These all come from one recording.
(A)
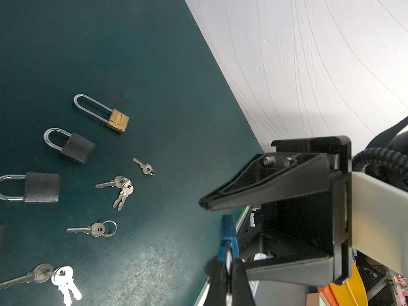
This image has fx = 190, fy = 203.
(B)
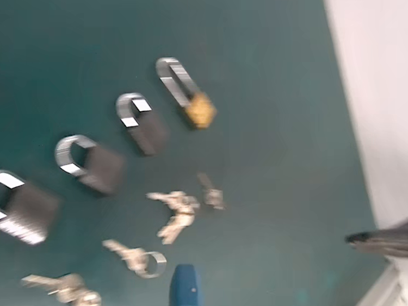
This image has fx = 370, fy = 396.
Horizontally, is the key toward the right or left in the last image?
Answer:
left
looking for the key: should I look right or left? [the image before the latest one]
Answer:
left
